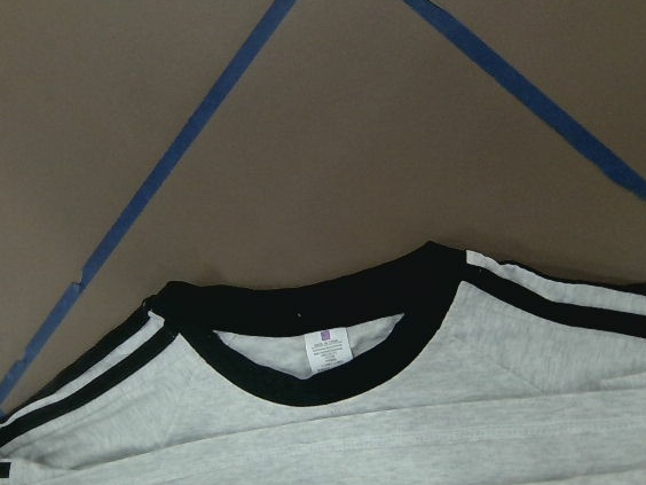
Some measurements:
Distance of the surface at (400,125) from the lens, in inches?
11.2 inches from the camera.
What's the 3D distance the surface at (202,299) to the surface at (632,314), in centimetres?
They're about 23.5 centimetres apart.
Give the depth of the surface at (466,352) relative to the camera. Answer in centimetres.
29.3 centimetres from the camera.
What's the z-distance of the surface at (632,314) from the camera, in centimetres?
The surface at (632,314) sits about 26.8 centimetres away.
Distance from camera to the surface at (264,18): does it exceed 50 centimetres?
No
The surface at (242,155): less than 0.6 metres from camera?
Yes
